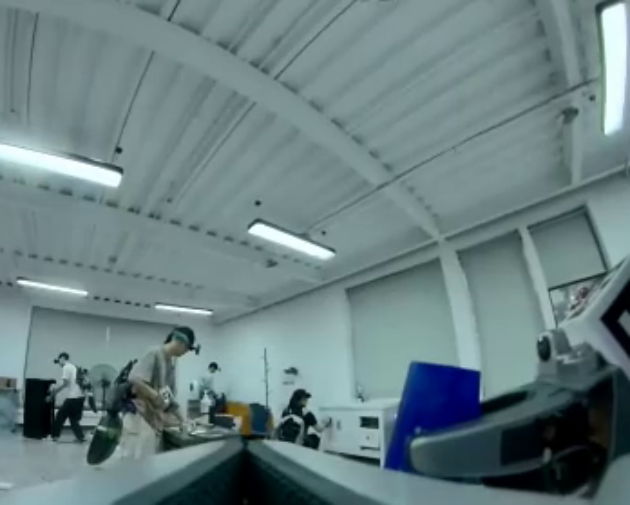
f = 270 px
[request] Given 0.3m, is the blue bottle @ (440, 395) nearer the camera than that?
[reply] yes
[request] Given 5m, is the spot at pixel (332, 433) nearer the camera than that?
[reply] yes
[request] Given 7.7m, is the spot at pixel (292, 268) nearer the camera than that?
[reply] yes
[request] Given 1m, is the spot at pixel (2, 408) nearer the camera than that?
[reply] no
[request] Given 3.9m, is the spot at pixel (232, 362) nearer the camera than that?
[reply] no
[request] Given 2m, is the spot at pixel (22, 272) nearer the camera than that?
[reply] no
